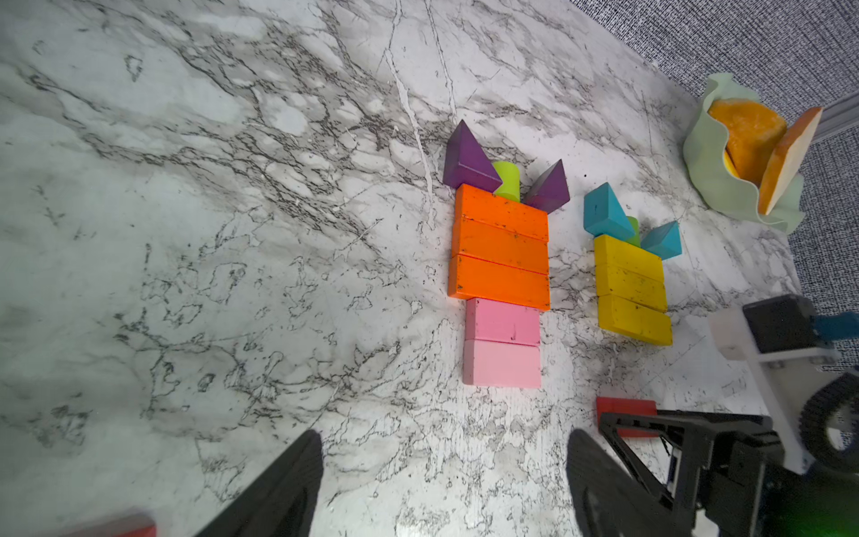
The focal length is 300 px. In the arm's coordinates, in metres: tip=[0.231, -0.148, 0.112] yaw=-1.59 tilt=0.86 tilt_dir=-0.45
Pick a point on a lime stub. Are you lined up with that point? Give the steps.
Lime stub: pixel (507, 179)
Going straight down, the gripper lands at: (363, 407)
Gap right in the image ≈ 0.108 m
Gap up in the image ≈ 0.168 m
Image right, in the arm's axes = (cos(yaw), sin(yaw)) = (cos(-1.59), sin(-1.59)) = (-0.019, -1.000)
Image up, in the arm's axes = (-sin(yaw), cos(yaw)) = (1.000, -0.019)
Move = gap right × image right + gap up × image up = 0.108 × (-0.019, -1.000) + 0.168 × (1.000, -0.019) = (0.166, -0.111) m
Goal = tip + move = (0.231, -0.148) + (0.166, -0.111) = (0.397, -0.259) m
Distance to move = √(0.166² + (-0.111)²) = 0.200 m
Lined up (within 0.02 m)? 0.200 ≥ 0.02, so no
